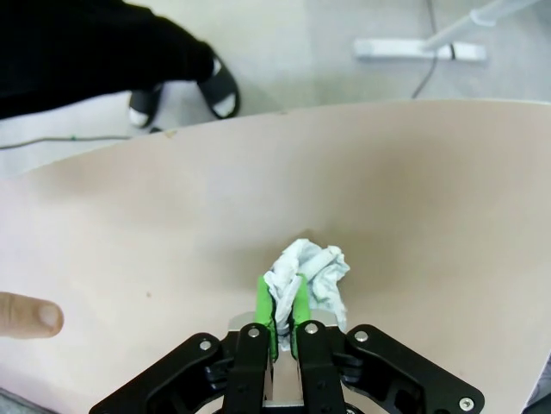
The point at (92,175) sits deeper in the scene than the crumpled white paper wad at (309,276), by 25 mm.
The point at (458,74) sits deeper in the scene than the point at (302,162), by 701 mm.
Relative to the camera, the point at (350,147) sits at a depth of 147 mm.
The z-distance from the camera to the point at (22,182) is 176 mm.
The distance from the camera to the point at (399,298) comes out to 166 mm.
The depth of the point at (383,295) is 166 mm.
The direct distance between the point at (383,295) and the crumpled white paper wad at (309,276) works out to 54 mm.
The real-world distance between the point at (302,162) and the point at (350,147) is approximately 25 mm.
